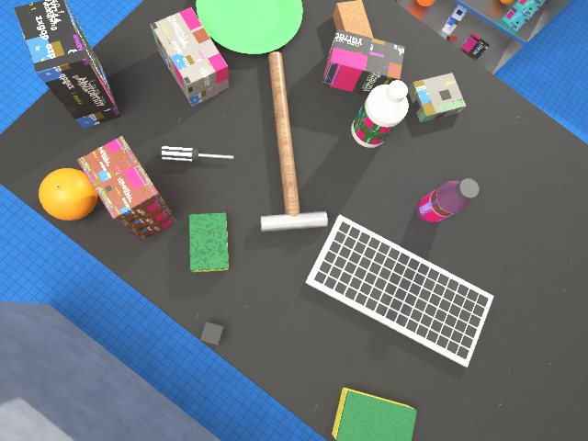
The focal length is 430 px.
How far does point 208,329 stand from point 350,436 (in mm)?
266

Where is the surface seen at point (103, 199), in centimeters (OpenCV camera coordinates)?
(-24.0, -2.6, 54.2)

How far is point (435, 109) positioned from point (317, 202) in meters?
0.28

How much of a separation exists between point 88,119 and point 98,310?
87.1 cm

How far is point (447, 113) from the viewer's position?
2.645ft

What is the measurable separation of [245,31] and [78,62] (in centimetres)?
33.3

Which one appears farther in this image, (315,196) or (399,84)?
(315,196)

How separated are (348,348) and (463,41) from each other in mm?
1553

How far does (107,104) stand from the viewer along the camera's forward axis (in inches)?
27.12

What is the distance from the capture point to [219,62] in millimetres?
703

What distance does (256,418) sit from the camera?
138.0cm

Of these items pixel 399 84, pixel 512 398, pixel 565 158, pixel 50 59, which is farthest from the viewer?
pixel 565 158

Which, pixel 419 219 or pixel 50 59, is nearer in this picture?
pixel 50 59

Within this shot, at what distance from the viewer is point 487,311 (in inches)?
28.82

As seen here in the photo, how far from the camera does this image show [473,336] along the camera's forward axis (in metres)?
0.72

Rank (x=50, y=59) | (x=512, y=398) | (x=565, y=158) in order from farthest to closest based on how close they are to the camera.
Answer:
(x=565, y=158) → (x=512, y=398) → (x=50, y=59)

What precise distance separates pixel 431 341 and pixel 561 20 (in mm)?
1845

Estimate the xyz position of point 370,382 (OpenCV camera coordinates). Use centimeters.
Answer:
(12.4, 26.2, 69.7)

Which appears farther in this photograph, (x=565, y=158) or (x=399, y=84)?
(x=565, y=158)

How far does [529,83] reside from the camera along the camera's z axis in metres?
1.79

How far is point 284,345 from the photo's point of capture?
2.270 feet

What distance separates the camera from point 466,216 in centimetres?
78.0

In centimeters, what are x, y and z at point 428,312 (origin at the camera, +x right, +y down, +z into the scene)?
(22.4, 15.3, 71.6)
